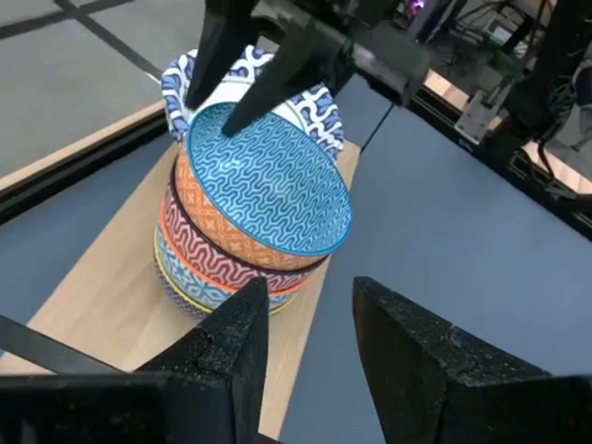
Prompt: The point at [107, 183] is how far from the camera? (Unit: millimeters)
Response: I'd estimate 405 mm.

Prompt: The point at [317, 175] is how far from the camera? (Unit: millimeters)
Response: I'd estimate 279 mm.

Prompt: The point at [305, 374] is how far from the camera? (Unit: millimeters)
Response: I'd estimate 384 mm.

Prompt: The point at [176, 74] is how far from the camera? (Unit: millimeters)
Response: I'd estimate 378 mm.

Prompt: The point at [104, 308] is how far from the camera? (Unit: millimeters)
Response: I'd estimate 296 mm.

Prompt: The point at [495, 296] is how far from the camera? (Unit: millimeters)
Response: I'd estimate 558 mm.

